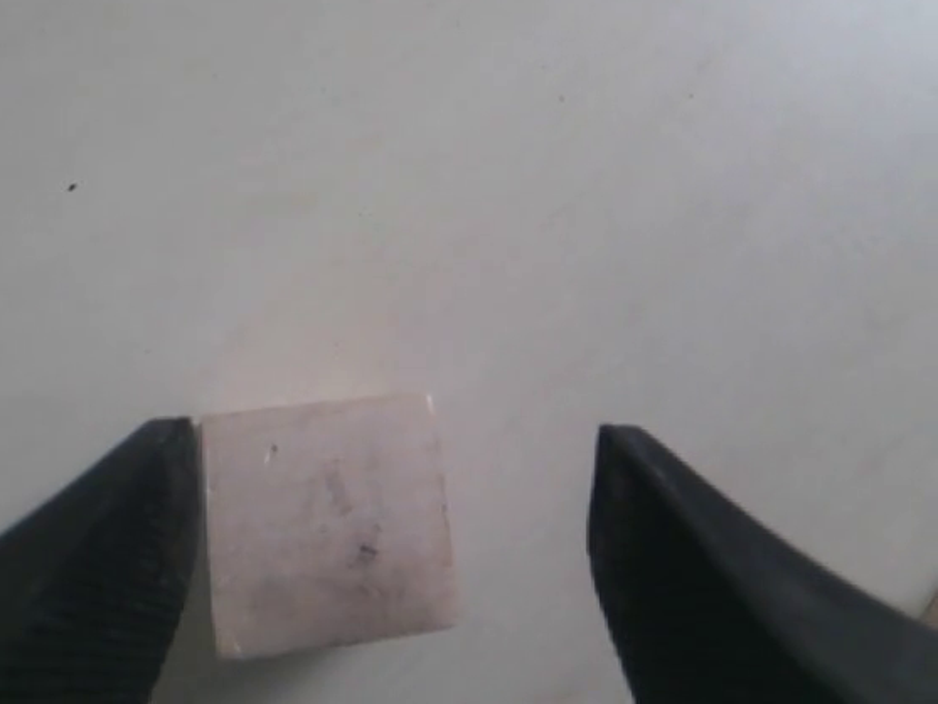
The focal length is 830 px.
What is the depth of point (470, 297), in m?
0.193
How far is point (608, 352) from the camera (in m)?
0.197
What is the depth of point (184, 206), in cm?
18.5
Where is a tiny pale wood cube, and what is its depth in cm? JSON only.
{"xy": [329, 539], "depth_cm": 13.5}
